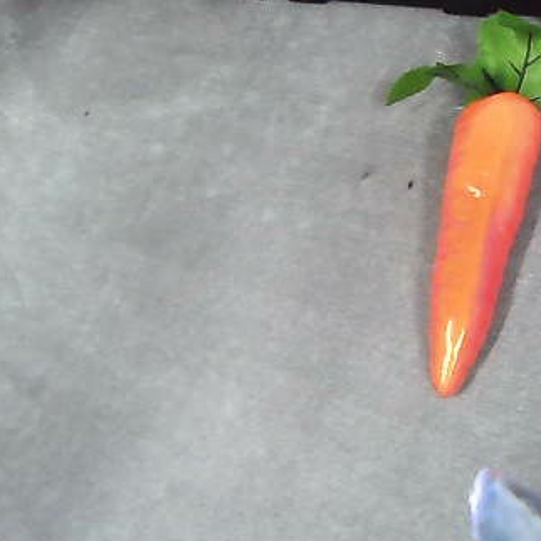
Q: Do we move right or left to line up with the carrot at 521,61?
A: right
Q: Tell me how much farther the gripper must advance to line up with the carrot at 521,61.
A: 260 millimetres
